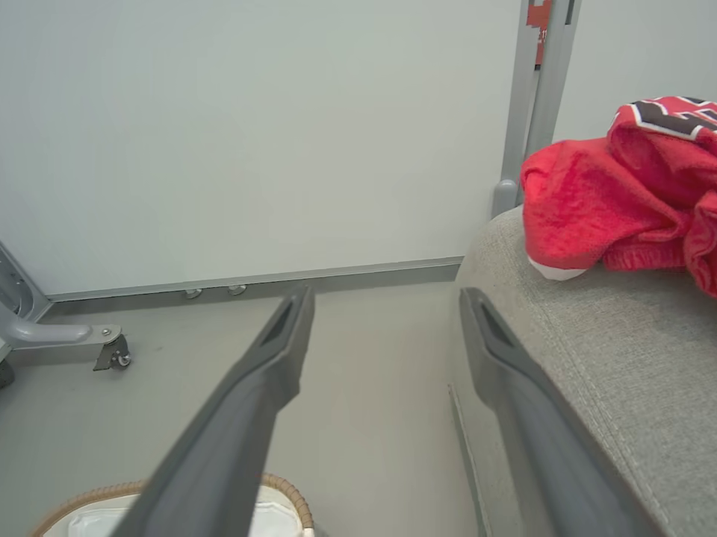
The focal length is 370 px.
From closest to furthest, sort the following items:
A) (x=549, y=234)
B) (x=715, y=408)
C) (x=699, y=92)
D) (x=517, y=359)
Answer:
(x=517, y=359) < (x=715, y=408) < (x=549, y=234) < (x=699, y=92)

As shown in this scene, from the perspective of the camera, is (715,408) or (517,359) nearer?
(517,359)

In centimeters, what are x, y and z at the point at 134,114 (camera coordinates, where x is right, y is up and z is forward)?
(-33.7, 23.3, 55.4)

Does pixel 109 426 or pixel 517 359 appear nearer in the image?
pixel 517 359

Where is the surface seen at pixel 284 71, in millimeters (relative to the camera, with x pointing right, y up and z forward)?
(-105, 281, 518)

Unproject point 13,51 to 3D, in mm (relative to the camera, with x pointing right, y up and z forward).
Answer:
(-479, 302, 496)

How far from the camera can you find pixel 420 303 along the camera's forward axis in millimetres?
735

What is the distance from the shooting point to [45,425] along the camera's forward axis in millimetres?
624

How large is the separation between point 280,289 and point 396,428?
413mm

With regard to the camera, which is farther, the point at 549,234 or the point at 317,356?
the point at 317,356

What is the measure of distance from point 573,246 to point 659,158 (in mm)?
67

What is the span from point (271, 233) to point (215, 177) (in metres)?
0.134

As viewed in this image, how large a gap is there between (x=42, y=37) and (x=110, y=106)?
0.367ft

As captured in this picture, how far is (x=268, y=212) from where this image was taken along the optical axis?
659 mm

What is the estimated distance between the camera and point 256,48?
501 mm

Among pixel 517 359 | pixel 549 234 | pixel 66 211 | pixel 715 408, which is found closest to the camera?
pixel 517 359

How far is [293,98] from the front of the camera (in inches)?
21.28

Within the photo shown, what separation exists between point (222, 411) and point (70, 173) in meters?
0.729

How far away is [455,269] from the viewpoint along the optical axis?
80.5 cm

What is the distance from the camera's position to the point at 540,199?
0.783ft

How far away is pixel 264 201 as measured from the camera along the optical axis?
2.112 ft

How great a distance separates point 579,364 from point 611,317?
3.9cm

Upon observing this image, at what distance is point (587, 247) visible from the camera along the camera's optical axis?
22.5cm
